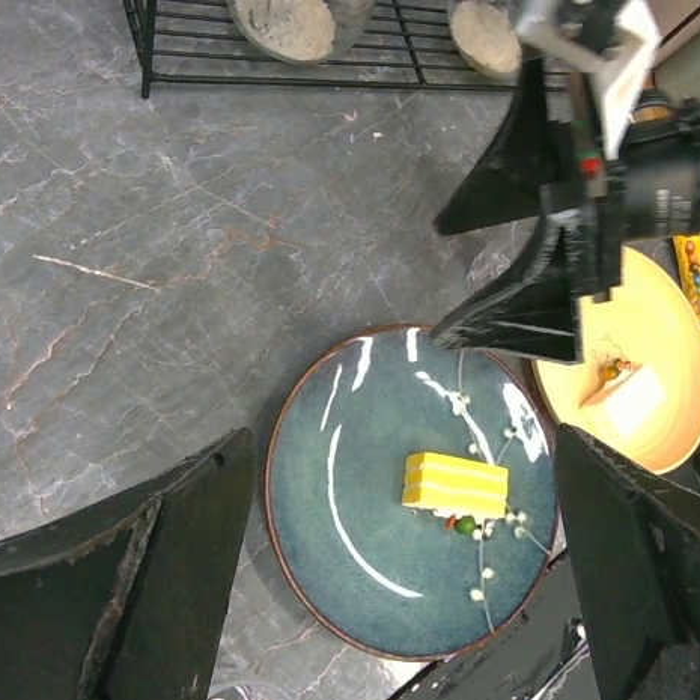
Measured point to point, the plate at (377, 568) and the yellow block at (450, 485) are 3 inches apart.
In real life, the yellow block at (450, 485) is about 3 inches long.
